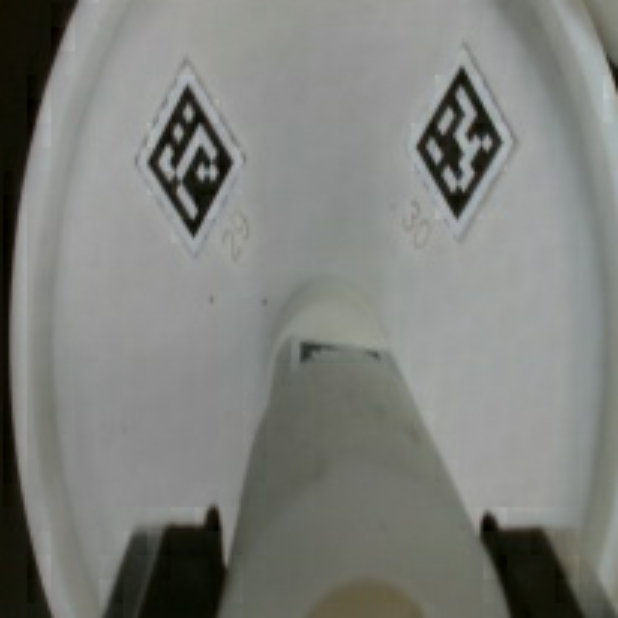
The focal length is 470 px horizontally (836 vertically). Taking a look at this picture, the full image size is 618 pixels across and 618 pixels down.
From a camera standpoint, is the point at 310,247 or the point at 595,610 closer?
the point at 595,610

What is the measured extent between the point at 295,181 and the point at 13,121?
3.75 inches

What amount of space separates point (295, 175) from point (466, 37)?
6.1cm

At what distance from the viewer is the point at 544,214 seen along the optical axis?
0.521 ft

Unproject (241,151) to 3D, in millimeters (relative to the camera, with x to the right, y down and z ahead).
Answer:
(-23, -30, 159)

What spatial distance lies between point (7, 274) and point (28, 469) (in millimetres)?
39

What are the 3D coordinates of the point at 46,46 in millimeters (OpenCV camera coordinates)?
(-87, -49, 159)

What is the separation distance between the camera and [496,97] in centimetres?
15.5

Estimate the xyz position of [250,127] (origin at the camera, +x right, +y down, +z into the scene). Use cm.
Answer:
(-1.9, -3.4, 15.8)

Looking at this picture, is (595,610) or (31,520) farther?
(31,520)

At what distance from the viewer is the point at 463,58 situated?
0.154 meters

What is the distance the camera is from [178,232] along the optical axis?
0.533 ft

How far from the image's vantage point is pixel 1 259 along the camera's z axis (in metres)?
0.167

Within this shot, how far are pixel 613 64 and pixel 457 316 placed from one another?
0.220 ft

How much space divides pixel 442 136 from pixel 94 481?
0.139m

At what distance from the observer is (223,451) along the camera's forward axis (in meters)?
0.170

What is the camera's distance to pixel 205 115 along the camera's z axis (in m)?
0.158

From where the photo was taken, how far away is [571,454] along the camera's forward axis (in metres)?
0.167

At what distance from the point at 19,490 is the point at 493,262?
0.575 ft

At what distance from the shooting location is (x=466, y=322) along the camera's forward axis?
164 millimetres

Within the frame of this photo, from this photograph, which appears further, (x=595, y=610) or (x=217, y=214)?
(x=217, y=214)
